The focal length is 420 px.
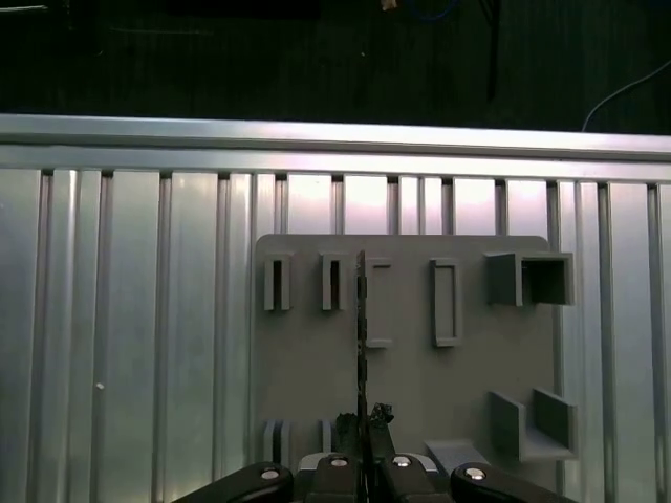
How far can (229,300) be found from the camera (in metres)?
0.28

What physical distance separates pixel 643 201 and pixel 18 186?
0.45 m

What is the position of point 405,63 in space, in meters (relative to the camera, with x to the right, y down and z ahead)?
(0.194, -0.529, 1.127)

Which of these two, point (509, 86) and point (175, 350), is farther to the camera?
point (509, 86)

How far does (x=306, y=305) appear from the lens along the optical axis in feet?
0.92

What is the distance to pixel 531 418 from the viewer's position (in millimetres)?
284

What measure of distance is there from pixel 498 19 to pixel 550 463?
109.9 cm

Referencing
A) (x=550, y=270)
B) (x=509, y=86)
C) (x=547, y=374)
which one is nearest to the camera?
(x=550, y=270)

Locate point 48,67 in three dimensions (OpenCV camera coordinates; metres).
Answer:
(-0.740, -0.492, 1.065)

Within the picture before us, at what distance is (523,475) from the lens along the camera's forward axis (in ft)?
0.94

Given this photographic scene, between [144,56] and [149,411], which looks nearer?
[149,411]

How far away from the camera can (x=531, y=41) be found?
1166 mm

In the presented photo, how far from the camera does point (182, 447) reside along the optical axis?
0.28 m

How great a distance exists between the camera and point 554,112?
1156 mm

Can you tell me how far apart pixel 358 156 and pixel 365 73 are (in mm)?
927

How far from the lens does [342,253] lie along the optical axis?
0.26 meters

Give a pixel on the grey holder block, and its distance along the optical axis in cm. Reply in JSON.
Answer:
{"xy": [419, 387], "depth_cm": 28.2}

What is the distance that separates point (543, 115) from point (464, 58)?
273 millimetres
